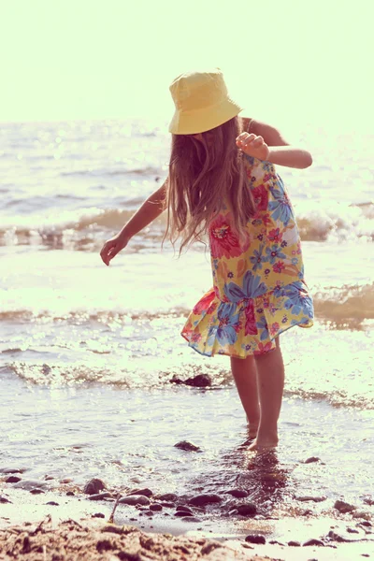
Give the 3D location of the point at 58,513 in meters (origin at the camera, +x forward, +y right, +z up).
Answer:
(4.62, -0.38, -0.69)

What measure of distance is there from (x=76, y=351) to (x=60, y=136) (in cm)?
6231

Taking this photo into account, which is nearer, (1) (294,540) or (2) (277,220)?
(1) (294,540)

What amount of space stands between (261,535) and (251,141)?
4.38 ft

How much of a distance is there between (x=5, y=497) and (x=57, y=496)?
0.19 metres

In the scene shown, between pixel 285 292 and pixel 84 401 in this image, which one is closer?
pixel 285 292

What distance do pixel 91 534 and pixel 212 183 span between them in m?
2.14

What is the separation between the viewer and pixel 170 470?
18.0ft

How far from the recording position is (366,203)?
2428 cm

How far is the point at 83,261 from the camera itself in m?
16.6

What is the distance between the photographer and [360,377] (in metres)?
7.53

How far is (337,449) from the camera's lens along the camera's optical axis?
5.79m

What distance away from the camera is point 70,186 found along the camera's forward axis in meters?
31.6

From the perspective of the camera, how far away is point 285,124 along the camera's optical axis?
261 feet

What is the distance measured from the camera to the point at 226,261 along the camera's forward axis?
5892 mm

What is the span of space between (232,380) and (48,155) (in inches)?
1487

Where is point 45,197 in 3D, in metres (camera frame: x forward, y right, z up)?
(28.56, -2.61, 1.52)

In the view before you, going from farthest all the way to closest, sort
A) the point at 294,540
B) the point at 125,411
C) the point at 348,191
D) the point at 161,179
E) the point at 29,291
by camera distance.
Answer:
1. the point at 161,179
2. the point at 348,191
3. the point at 29,291
4. the point at 125,411
5. the point at 294,540

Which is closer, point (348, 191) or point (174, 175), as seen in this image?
point (174, 175)

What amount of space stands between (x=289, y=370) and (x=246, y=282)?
2.07 m

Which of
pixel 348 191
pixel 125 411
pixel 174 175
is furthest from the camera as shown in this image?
pixel 348 191

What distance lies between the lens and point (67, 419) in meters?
6.73

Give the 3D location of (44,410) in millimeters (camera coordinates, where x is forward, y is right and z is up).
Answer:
(6963, -640, -585)
